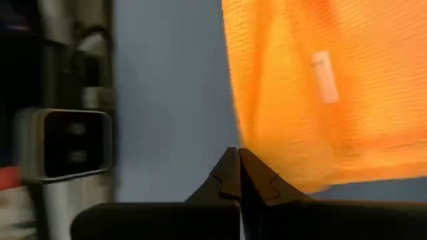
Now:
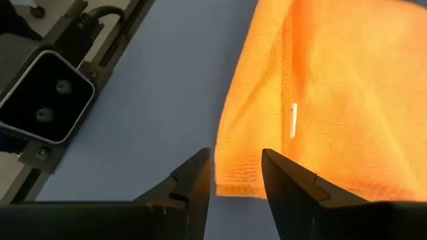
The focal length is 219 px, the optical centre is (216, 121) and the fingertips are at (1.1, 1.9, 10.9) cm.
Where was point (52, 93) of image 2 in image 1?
[71, 137]
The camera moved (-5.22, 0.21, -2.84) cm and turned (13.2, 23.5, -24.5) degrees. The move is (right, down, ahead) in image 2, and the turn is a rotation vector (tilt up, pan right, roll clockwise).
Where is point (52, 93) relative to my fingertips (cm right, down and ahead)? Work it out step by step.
In image 1: (71, 137)
Lens distortion: small
With the camera's turn undone = (71, 137) rotated by (-13.2, -23.5, 24.5) degrees = (-124, 87)
Disparity in x = -124 - 52 = -176 px
Pixels from centre = -124 - 216 = -340 px
Depth = (focal length · move right - pixels from centre · move ahead) / disparity = (219 · (-5.22) - (-340) · (-2.84)) / (-176) = (-1143.18 - 965.6) / (-176) = -2108.78 / (-176) = 12.0 cm
Right of the camera = (x - centre x) · depth / focal length = (52 - 216) · 12.0 / 219 = -9.0 cm
Down from the camera = (y - centre y) · depth / focal length = (93 - 121) · 12.0 / 219 = -1.5 cm
Offset = (right, down, depth) - fingertips = (-9.0, -1.5, 12.0) - (1.1, 1.9, 10.9) = (-10.1, -3.4, 1.1) cm
Between the fingers? no
